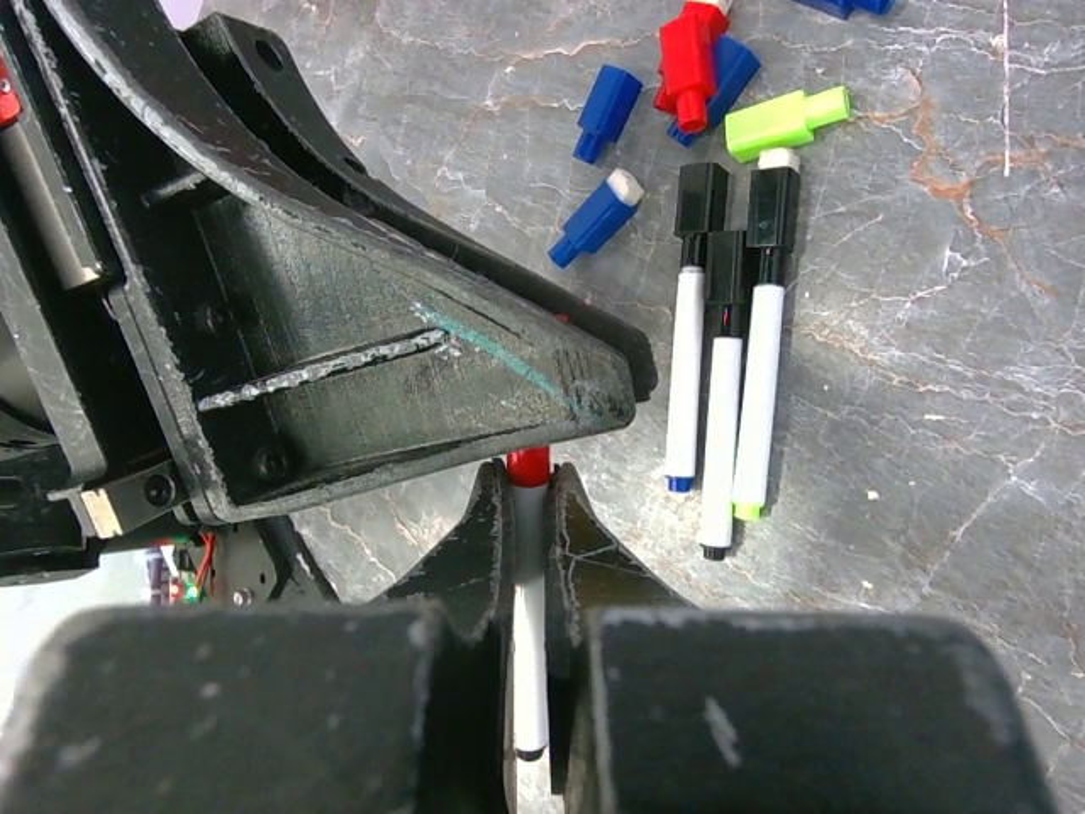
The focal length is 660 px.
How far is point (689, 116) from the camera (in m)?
0.203
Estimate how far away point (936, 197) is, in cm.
18.1
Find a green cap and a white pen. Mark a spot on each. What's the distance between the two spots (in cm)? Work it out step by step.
Green cap: at (785, 119), depth: about 19.5 cm
White pen: at (773, 182), depth: about 19.6 cm
Difference across the image: about 1.9 cm
Depth difference = 19.6 - 19.5 = 0.1 cm
Distance = sqrt(difference across the image^2 + depth difference^2) = sqrt(1.9^2 + 0.1^2) = 1.9 cm
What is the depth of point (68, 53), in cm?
11.0
